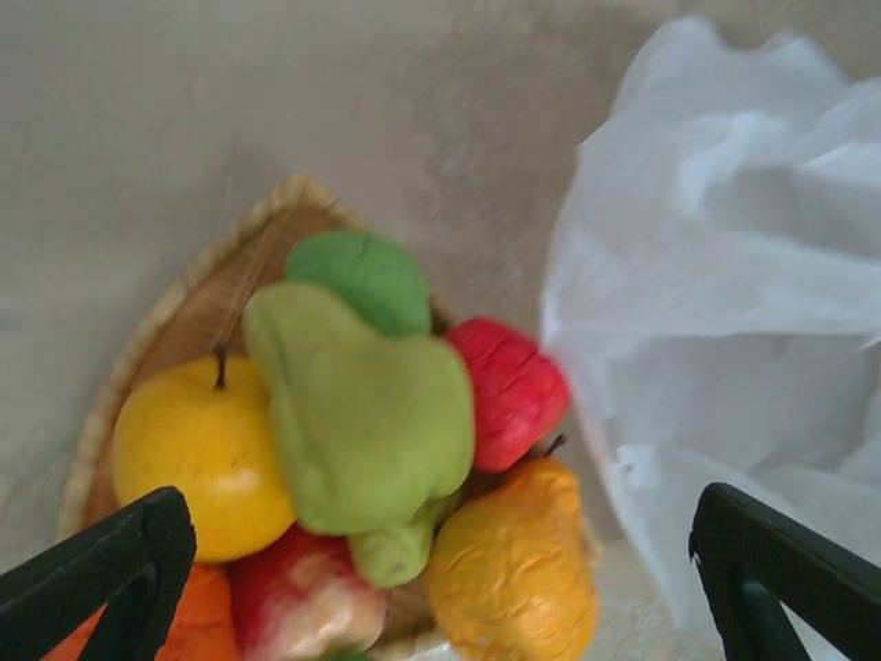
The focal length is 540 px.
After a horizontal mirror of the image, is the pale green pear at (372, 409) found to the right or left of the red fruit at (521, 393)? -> right
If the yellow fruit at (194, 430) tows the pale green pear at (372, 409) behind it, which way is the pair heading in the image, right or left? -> left
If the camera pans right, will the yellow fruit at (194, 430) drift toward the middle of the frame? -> no
